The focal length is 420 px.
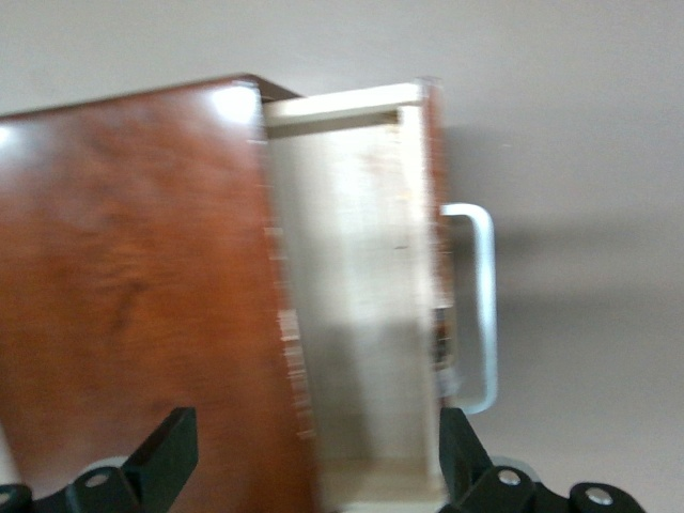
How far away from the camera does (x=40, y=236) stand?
27.3 centimetres

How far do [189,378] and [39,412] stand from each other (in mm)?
135

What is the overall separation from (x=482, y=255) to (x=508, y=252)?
26mm

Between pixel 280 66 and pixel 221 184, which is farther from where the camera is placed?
pixel 280 66

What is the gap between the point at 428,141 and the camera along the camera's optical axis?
0.25 meters

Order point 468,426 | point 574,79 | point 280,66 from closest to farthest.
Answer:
point 468,426, point 574,79, point 280,66

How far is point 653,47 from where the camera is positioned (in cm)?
36.7

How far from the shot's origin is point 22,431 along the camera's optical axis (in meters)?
0.32

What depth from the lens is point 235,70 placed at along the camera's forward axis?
1.408 ft

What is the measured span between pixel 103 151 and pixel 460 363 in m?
0.40

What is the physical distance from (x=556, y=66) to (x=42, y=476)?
56.9 centimetres

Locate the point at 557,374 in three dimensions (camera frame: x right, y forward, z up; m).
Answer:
(0.237, 0.461, -0.127)

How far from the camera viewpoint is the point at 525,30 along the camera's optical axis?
1.243 feet

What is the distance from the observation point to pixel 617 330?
0.44m

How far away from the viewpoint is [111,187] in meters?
0.26

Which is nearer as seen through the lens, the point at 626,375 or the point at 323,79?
the point at 323,79

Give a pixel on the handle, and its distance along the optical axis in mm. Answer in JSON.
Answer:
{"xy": [481, 310], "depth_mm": 454}

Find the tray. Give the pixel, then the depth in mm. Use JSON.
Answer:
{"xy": [358, 289], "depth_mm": 338}

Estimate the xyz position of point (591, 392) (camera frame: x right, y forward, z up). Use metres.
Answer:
(0.276, 0.460, -0.147)
